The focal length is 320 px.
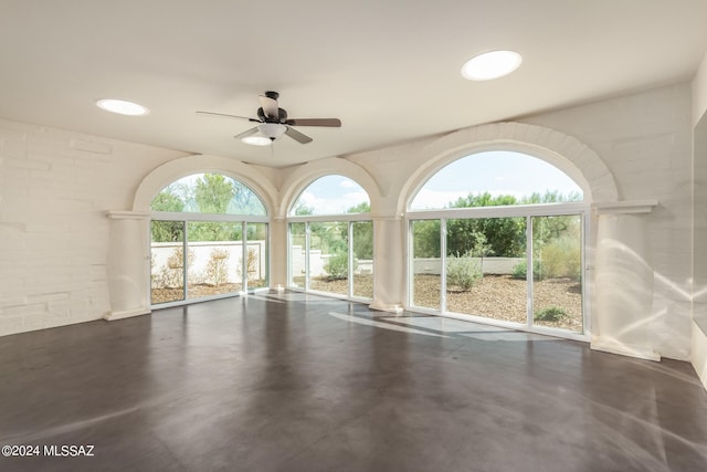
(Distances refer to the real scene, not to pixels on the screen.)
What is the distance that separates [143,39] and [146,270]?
4684mm

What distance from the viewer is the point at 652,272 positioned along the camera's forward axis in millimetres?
3799

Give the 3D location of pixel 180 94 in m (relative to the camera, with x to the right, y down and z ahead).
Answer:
(-2.04, -1.67, 3.82)

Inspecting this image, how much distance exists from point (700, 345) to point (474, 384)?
2405 millimetres

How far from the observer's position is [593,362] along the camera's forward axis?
148 inches

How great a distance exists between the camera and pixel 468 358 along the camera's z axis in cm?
388

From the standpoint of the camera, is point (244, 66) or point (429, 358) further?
point (429, 358)

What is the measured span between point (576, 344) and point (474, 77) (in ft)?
12.1

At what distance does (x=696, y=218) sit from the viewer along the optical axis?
356cm

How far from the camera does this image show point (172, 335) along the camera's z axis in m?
4.77

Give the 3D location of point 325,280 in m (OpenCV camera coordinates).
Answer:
(-0.68, 1.07, 7.88)

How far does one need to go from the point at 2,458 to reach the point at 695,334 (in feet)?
20.5

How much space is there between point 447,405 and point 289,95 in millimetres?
3663

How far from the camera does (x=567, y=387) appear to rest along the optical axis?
3.15 m

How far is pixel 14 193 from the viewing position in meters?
4.75

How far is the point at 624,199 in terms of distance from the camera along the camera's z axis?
399 cm

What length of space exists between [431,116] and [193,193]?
5116 millimetres

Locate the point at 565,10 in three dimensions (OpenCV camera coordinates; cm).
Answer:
(157, -168, 241)

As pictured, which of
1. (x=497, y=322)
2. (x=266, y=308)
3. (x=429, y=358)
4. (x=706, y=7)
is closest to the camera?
(x=706, y=7)

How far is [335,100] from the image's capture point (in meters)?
4.02

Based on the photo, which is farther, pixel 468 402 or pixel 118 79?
pixel 118 79

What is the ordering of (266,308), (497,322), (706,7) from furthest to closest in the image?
(266,308), (497,322), (706,7)
